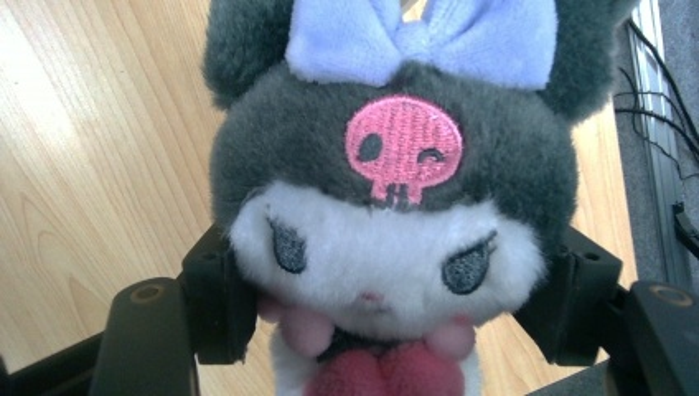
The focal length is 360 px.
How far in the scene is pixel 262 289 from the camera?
0.077 meters

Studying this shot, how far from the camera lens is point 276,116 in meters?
0.060

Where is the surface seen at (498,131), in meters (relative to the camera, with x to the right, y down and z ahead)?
(0.024, -0.011, 0.057)

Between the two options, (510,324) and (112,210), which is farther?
(510,324)

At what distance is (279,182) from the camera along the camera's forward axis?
0.063m

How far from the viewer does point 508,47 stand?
0.056 m

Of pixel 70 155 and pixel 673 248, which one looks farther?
pixel 673 248

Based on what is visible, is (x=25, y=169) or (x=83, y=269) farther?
(x=83, y=269)

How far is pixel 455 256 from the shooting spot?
0.209ft

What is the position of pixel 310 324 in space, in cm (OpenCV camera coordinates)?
(-0.8, 2.5, 7.2)

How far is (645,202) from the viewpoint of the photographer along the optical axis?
108.9 cm

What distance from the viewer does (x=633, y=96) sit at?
101.9 centimetres

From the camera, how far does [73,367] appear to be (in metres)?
0.061

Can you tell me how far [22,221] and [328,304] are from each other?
32.2cm

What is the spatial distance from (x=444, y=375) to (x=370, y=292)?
21 mm

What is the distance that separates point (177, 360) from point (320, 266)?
0.088 feet

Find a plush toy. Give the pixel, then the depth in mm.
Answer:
(388, 205), 61 mm

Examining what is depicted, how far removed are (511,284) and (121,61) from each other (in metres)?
0.303
